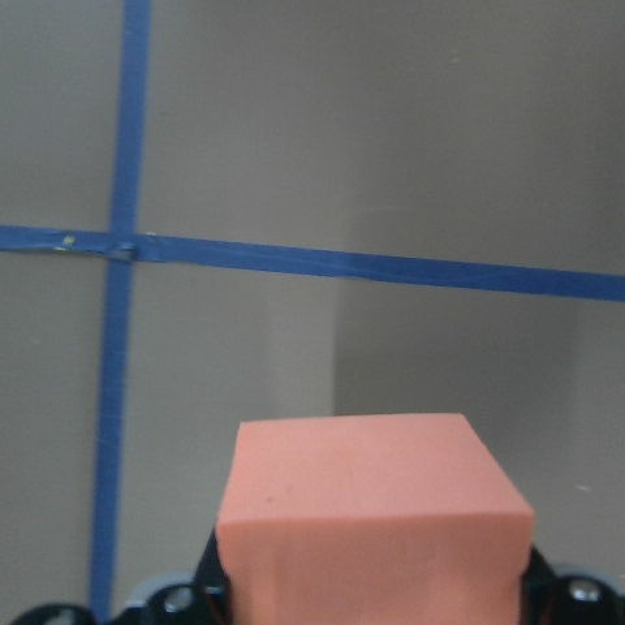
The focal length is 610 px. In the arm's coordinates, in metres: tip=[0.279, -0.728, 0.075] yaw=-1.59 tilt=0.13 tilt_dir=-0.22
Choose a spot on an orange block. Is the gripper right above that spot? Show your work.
Orange block: pixel (383, 520)
Where the gripper would land: (360, 531)
Offset right in the picture ~ 0.001 m
Offset up in the picture ~ 0.017 m
Picture right, in the arm's axes = (cos(yaw), sin(yaw)) = (cos(-1.59), sin(-1.59)) = (-0.019, -1.000)
Picture up, in the arm's axes = (-sin(yaw), cos(yaw)) = (1.000, -0.019)
Move = offset right * picture right + offset up * picture up = 0.001 * (-0.019, -1.000) + 0.017 * (1.000, -0.019) = (0.017, -0.001) m
Goal = tip + move = (0.279, -0.728) + (0.017, -0.001) = (0.296, -0.729) m
Distance to move = sqrt(0.017**2 + (-0.001)**2) = 0.017 m
Lined up (within 0.02 m)? 0.017 < 0.02, so yes
